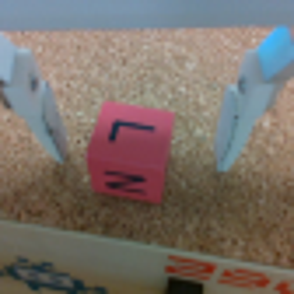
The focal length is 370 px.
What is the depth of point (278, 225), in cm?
18.2
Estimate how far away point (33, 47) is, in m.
0.255
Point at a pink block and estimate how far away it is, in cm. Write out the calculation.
Position in the image: (131, 145)
Endpoints: (121, 193), (136, 106)
Span in pixels = sqrt((136 - 121)^2 + (193 - 106)^2) = 88 px
Physical span ≈ 4.2 cm
Distance from the camera = focal length * physical span / span in pixels = 370 * 4.2 / 88 = 17.7 cm
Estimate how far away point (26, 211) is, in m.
0.183
